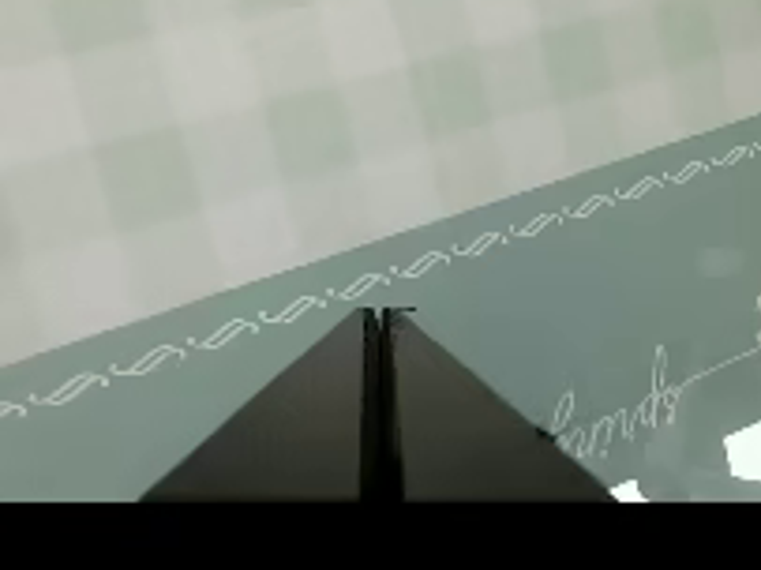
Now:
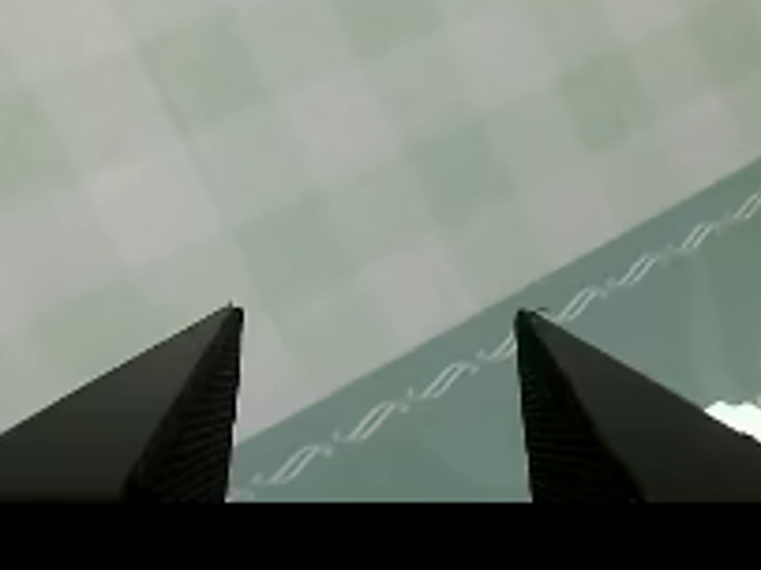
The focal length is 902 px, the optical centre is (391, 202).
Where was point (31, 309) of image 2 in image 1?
[264, 82]
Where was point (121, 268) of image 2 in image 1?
[330, 66]
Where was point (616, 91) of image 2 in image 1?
[703, 15]
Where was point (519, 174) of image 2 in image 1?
[623, 62]
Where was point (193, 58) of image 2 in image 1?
out of view
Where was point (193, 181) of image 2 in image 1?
[388, 13]
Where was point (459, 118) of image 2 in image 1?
[584, 9]
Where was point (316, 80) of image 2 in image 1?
out of view
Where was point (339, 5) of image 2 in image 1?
out of view
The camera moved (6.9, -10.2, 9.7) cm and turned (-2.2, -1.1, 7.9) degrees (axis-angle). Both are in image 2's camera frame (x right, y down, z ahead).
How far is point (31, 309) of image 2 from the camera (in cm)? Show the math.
In image 1: (264, 82)
Lens distortion: small
Without the rotation = (264, 82) rotated by (2.2, 1.1, -7.9) degrees = (263, 65)
Parallax in y = 65 - 309 = -244 px
Pixels from centre = 65 - 202 = -137 px
Depth = (focal length * move down - pixels from centre * move ahead) / parallax = (902 * (-10.2) - (-137) * 9.7) / (-244) = (-9200.4 - (-1328.9)) / (-244) = -7871.5 / (-244) = 32.3 cm
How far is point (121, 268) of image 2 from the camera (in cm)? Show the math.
In image 1: (330, 66)
Lens distortion: small
Without the rotation = (330, 66) rotated by (2.2, 1.1, -7.9) degrees = (326, 39)
Parallax in y = 39 - 268 = -229 px
Pixels from centre = 39 - 202 = -163 px
Depth = (focal length * move down - pixels from centre * move ahead) / parallax = (902 * (-10.2) - (-163) * 9.7) / (-229) = (-9200.4 - (-1581.1)) / (-229) = -7619.3 / (-229) = 33.3 cm
